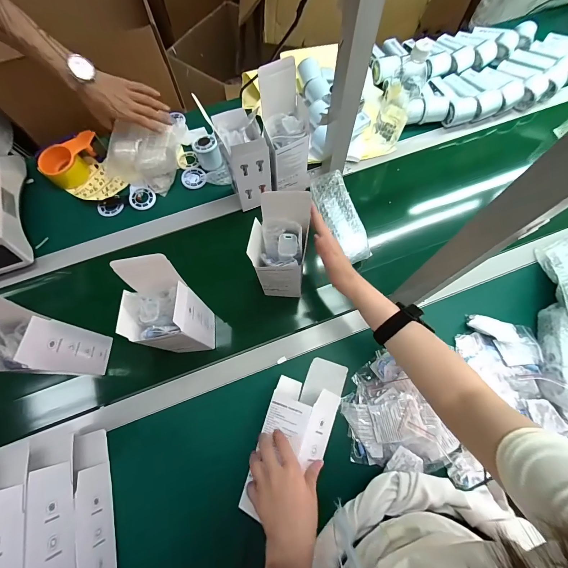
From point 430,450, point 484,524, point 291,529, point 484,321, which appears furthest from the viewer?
point 484,321

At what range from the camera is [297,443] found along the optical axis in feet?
1.361

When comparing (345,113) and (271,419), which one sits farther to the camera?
(345,113)

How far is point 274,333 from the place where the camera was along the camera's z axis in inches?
32.66

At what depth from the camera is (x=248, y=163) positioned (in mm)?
520

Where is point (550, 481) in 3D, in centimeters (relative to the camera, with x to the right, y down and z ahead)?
(19.1, 14.1, 20.6)

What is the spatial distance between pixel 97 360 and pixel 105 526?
0.828ft

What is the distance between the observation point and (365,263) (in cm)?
62.0

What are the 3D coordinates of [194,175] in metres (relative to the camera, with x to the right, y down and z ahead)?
(-0.209, -0.253, 0.675)

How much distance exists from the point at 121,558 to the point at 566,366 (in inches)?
30.61

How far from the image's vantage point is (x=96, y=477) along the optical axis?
1.493ft

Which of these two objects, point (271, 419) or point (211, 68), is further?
point (211, 68)

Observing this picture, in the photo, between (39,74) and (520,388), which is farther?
(39,74)

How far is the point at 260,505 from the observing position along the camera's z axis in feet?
1.155

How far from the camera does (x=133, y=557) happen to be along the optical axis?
441 millimetres

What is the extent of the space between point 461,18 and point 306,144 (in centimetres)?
170.3

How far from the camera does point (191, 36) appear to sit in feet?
4.489

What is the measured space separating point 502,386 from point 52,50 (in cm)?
96.7

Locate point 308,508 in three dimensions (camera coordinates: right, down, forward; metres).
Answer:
(0.028, 0.263, 0.337)

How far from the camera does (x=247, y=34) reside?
50.02 inches

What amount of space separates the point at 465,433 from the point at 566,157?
0.296m

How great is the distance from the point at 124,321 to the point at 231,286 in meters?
0.435

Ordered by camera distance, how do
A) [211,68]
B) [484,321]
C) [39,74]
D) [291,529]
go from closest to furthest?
[291,529] < [484,321] < [39,74] < [211,68]
